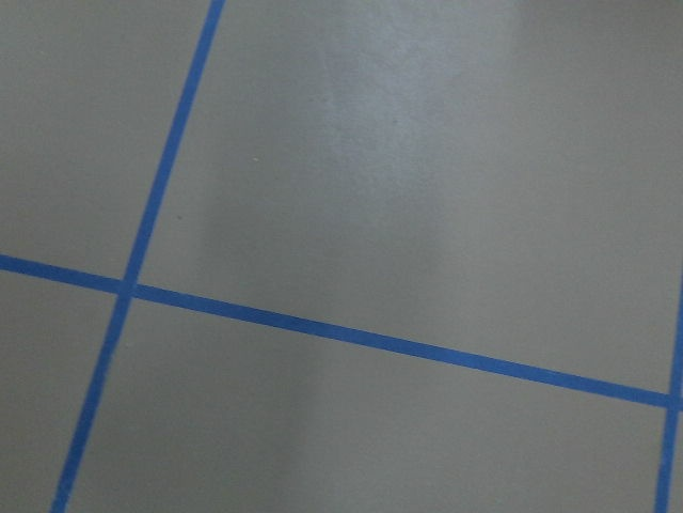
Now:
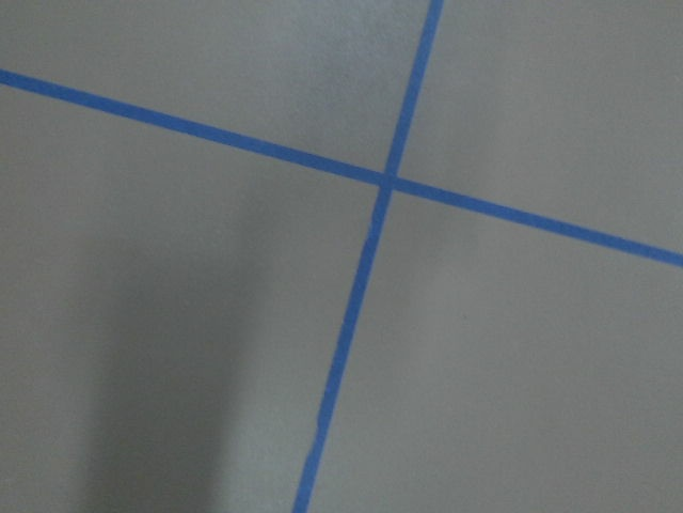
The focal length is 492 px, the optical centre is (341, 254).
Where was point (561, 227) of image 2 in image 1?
out of view
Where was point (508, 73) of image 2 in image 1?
out of view
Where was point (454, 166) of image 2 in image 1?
out of view
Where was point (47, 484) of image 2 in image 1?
out of view
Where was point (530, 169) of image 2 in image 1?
out of view
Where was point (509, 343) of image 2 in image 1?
out of view
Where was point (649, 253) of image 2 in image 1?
out of view
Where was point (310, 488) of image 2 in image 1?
out of view
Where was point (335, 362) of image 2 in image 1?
out of view
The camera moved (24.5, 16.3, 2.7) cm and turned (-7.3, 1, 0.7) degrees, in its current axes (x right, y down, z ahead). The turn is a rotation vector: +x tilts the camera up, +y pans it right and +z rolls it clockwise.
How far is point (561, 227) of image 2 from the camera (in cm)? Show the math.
Match in image 1: out of view, so can't triangulate
Depth by eye ~ 36.3 cm
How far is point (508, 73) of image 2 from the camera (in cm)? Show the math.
Match in image 1: out of view, so can't triangulate
Depth by eye ~ 36.2 cm
